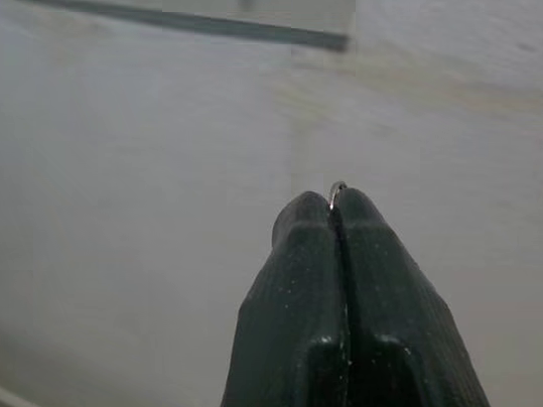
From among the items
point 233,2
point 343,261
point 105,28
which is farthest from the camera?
point 105,28

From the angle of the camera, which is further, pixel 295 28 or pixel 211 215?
pixel 211 215

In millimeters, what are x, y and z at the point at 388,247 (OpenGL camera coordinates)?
(21, -8, -72)

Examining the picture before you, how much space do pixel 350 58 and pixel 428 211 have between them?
0.422ft

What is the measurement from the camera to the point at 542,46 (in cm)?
22.7

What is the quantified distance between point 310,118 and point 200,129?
107 mm

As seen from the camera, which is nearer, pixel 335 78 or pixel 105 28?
pixel 335 78

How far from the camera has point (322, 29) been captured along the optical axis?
0.274 metres

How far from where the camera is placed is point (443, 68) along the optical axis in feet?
0.838

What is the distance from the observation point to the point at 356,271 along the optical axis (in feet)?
0.225

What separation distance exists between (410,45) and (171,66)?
7.73 inches

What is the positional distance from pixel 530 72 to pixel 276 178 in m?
0.202

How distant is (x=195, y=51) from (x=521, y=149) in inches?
9.86

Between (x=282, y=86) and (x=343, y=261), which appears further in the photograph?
(x=282, y=86)

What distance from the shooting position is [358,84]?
0.935 ft

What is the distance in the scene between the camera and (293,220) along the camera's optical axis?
8.1 cm

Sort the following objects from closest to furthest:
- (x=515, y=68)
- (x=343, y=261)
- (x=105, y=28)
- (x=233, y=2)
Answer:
(x=343, y=261)
(x=515, y=68)
(x=233, y=2)
(x=105, y=28)

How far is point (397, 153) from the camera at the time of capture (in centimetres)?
29.9

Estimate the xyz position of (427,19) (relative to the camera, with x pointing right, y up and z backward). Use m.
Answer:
(0.097, 0.114, -0.244)

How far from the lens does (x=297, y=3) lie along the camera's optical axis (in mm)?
272

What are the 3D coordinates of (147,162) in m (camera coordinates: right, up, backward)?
(-0.124, 0.042, -0.417)

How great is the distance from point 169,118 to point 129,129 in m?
0.055

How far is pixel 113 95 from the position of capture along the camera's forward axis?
0.393 metres
